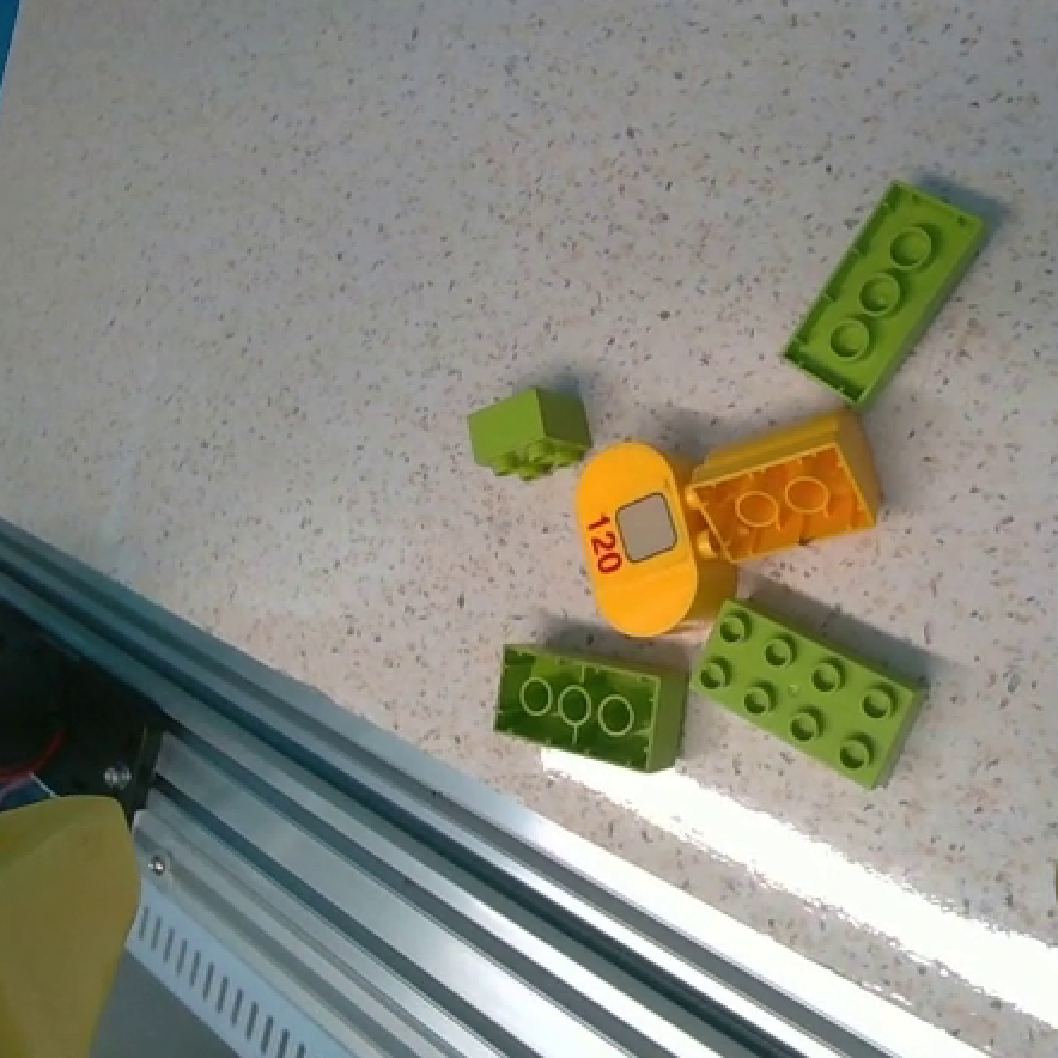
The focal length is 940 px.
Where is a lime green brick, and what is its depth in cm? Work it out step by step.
Pixel: (594, 709)
Endpoints: (581, 752), (598, 662)
Apparent size = √((598 - 581)² + (752 - 662)²) = 92 px
Physical size ≈ 3.0 cm
Depth = focal length × physical size / apparent size = 940 × 3.0 / 92 = 30.7 cm
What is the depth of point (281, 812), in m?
0.422
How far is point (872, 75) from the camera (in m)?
0.305
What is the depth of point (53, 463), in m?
0.552
